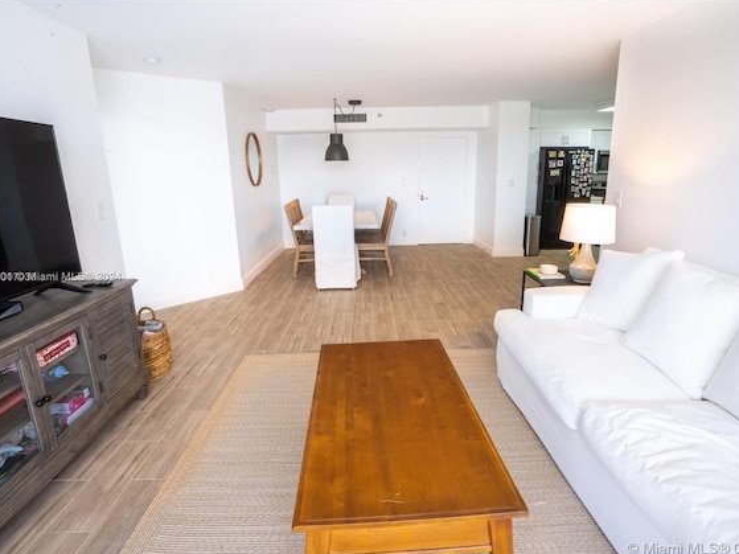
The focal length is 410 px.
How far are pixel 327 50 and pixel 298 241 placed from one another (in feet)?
8.20

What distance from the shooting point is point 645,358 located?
1917 millimetres

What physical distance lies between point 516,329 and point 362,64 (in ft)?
9.00

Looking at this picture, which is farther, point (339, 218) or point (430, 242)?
point (430, 242)

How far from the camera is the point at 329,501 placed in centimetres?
119

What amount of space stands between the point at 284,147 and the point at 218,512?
249 inches

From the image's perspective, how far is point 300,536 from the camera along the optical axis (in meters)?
1.58

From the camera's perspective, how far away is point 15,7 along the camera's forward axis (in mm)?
2221

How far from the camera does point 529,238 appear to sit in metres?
6.34

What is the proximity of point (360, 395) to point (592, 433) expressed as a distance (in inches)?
36.2

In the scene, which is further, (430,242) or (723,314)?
(430,242)

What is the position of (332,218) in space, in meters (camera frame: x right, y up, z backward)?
(-0.42, 0.66, -4.65)

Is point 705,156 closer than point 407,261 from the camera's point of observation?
Yes

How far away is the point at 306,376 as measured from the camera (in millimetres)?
2836

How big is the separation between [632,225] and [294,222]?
3970mm

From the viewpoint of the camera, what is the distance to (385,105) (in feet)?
19.8

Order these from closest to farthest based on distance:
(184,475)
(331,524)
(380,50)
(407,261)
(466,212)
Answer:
(331,524) < (184,475) < (380,50) < (407,261) < (466,212)

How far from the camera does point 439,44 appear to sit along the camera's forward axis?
3110 millimetres

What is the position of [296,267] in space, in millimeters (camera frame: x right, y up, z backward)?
(-941, 120, -5304)

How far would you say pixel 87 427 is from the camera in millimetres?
2042

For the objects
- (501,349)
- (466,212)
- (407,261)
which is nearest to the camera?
(501,349)

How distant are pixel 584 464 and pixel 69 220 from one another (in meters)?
2.78

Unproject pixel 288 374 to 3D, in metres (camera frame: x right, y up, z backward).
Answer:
(-0.56, -0.69, -2.87)
